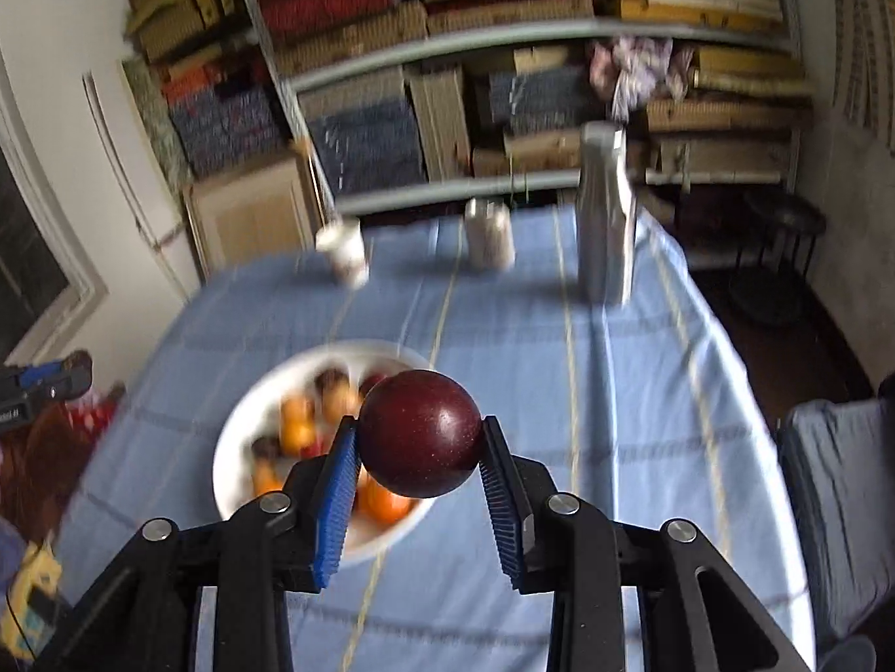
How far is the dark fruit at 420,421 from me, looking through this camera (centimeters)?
10.7

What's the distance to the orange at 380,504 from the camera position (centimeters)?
29.4

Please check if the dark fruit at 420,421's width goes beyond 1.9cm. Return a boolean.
true

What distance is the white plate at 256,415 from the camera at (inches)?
17.0

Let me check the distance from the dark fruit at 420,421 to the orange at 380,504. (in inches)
8.7

